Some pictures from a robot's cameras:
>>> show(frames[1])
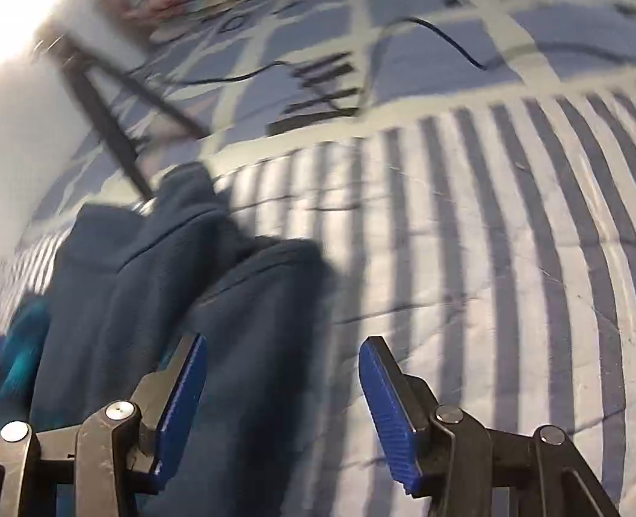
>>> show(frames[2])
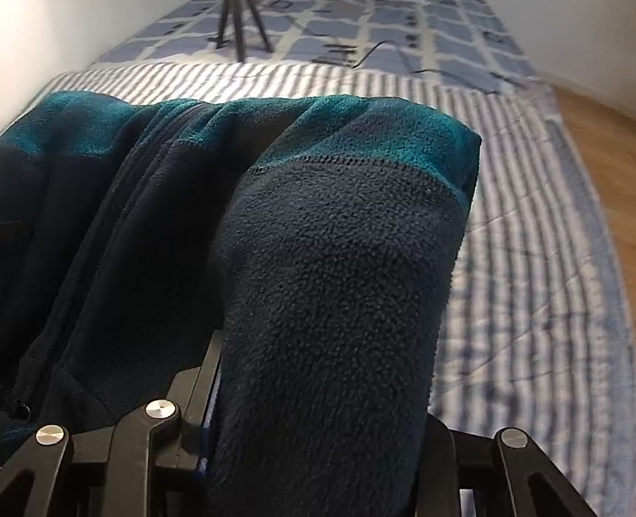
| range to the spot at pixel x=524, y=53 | 73.4 centimetres |
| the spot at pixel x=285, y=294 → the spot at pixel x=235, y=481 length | 4.4 centimetres |
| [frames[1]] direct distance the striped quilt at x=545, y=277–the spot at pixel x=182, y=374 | 13.8 centimetres |
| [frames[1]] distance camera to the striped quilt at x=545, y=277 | 13.2 centimetres |
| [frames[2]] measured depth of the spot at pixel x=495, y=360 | 26.5 centimetres |
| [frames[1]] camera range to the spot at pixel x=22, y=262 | 38.6 centimetres |
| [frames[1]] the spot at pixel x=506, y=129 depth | 18.0 centimetres |
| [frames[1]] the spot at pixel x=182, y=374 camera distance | 9.3 centimetres |
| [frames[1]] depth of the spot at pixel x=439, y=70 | 24.7 centimetres |
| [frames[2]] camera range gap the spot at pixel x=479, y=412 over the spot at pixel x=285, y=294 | 15.4 centimetres |
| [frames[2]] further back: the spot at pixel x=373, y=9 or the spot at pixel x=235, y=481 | the spot at pixel x=373, y=9 |
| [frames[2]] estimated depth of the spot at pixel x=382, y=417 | 6.9 centimetres |
